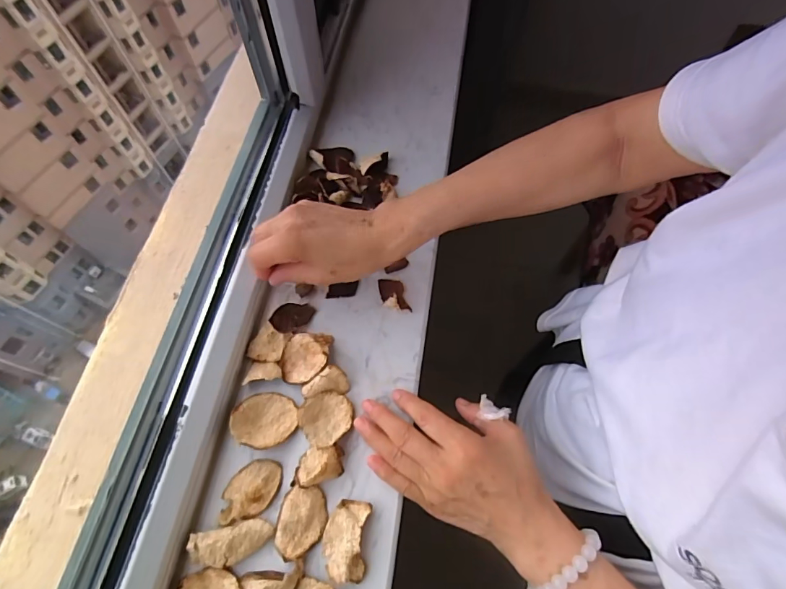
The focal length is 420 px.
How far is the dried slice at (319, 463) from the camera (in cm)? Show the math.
Edges: (295, 468), (343, 468)
Physical size ≈ 3.8 cm
Size in pixels = 343 - 295 = 48 px
Distance = focal length · physical size / size in pixels = 420 · 3.8 / 48 = 33.2 cm
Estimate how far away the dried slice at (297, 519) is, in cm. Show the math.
Edges: (312, 486), (290, 561)
Physical size ≈ 5.8 cm
Size in pixels = √((312 - 290)² + (561 - 486)²) = 78 px
Distance = focal length · physical size / size in pixels = 420 · 5.8 / 78 = 31.2 cm
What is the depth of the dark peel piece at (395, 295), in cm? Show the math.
Edges: (378, 280), (411, 310)
Physical size ≈ 4.3 cm
Size in pixels = √((411 - 378)² + (310 - 280)²) = 45 px
Distance = focal length · physical size / size in pixels = 420 · 4.3 / 45 = 40.1 cm
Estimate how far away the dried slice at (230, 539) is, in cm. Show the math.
Edges: (188, 555), (274, 532)
Physical size ≈ 6.5 cm
Size in pixels = √((274 - 188)² + (555 - 532)²) = 89 px
Distance = focal length · physical size / size in pixels = 420 · 6.5 / 89 = 30.7 cm
